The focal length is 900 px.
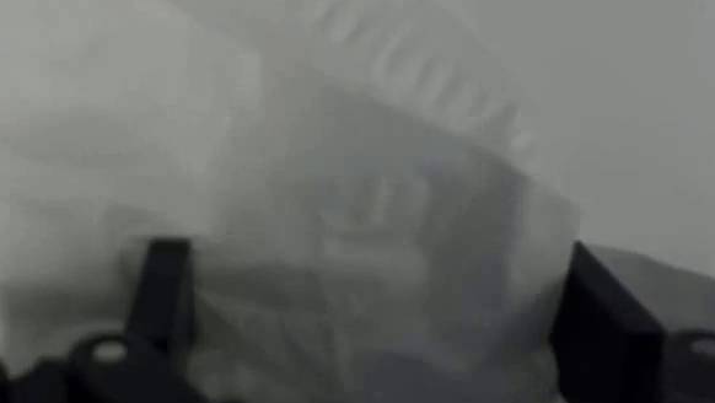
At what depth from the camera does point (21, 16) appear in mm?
163

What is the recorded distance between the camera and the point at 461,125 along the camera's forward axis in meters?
0.18

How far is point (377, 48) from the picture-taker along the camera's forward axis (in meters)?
0.18

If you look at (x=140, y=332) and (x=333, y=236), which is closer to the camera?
(x=140, y=332)

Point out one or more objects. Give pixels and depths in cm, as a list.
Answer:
- creased napkin [89,101]: 16.4 cm

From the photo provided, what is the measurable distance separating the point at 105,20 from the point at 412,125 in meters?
0.06

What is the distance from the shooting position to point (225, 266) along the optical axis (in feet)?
0.55

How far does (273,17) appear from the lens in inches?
6.96

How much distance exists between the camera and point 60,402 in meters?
0.11

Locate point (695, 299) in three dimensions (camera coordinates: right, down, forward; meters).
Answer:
(0.068, 0.020, 0.201)

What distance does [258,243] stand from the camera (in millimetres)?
169

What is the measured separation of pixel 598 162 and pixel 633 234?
16mm

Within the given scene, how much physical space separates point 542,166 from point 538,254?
27 millimetres

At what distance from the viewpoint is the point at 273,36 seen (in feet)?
0.58

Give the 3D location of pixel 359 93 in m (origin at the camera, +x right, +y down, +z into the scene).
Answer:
(0.000, -0.021, 0.179)

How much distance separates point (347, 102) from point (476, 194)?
3.0 cm
